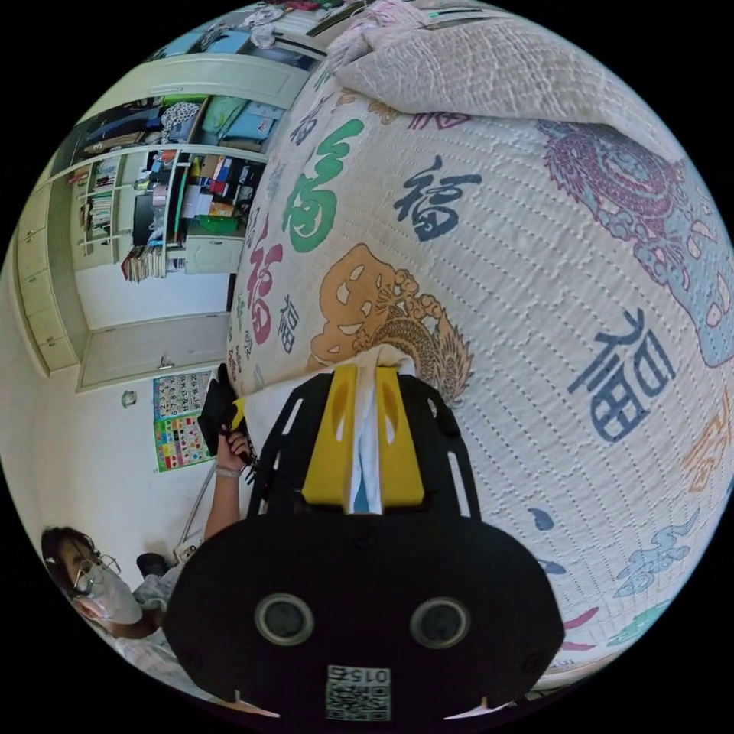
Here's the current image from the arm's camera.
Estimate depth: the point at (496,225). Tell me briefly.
Somewhere near 10.0 cm.
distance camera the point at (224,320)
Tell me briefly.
Looks like 282.7 cm.
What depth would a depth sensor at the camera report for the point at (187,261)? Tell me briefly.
About 152.4 cm from the camera.
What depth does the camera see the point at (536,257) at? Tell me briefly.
The point at (536,257) sits about 8.8 cm away.
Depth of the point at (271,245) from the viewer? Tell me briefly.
I'd estimate 33.0 cm.
